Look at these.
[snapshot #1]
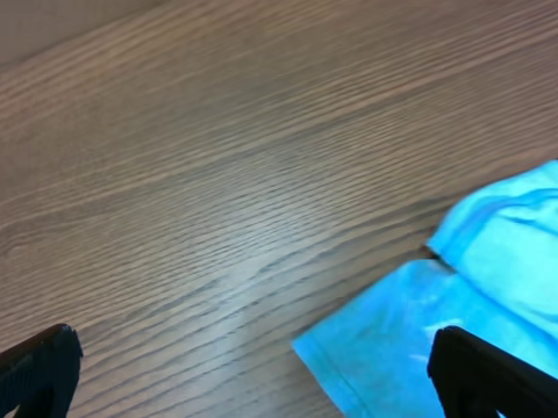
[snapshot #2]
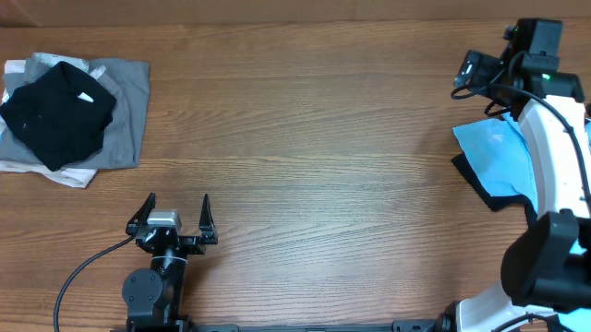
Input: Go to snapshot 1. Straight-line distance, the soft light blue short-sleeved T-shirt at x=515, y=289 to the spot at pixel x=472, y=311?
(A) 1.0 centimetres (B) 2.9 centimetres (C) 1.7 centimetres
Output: B
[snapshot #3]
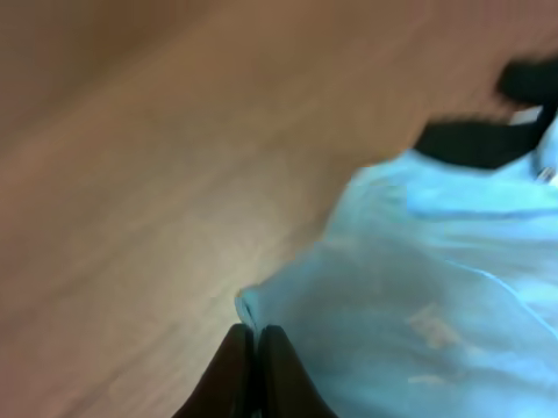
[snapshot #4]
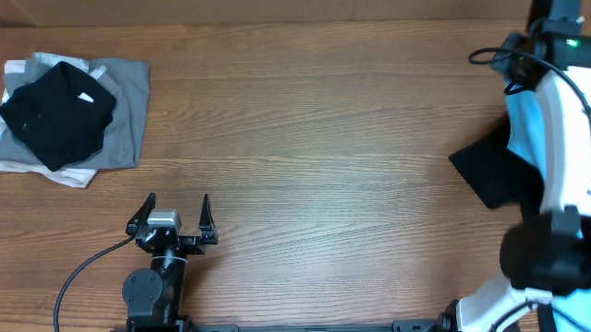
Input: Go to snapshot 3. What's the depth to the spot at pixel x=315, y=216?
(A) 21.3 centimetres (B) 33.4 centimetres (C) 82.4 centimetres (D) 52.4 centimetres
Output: B
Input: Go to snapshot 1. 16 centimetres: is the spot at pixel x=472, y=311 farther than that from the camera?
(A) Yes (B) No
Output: A
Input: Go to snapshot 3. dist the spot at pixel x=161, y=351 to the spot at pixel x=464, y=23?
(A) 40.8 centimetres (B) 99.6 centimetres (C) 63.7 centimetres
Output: A
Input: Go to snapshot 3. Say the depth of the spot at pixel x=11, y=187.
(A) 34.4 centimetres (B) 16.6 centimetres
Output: A
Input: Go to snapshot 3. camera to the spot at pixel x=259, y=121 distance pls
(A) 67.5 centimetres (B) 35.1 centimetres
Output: B
